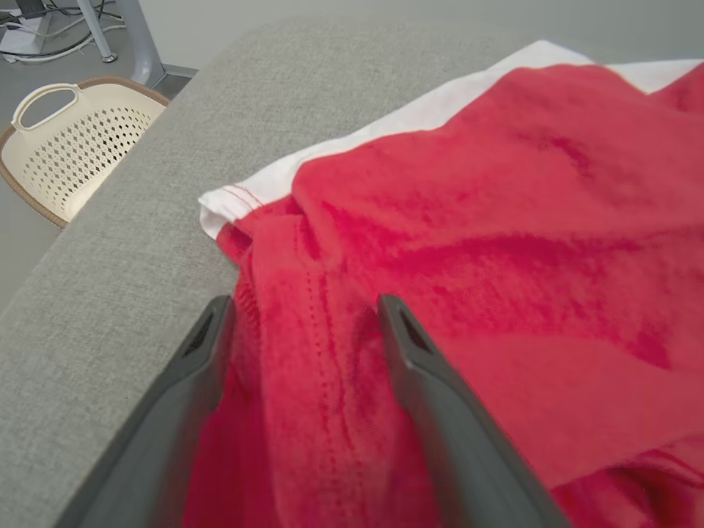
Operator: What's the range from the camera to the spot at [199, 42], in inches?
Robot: About 26.7 inches
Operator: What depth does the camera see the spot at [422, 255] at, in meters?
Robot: About 0.123 meters
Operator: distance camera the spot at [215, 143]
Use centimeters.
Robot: About 18.7 centimeters
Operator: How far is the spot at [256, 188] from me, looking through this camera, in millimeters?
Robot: About 149 millimeters
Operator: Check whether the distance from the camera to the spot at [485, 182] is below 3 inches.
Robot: No
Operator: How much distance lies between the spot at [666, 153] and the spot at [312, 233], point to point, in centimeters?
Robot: About 12.1 centimeters
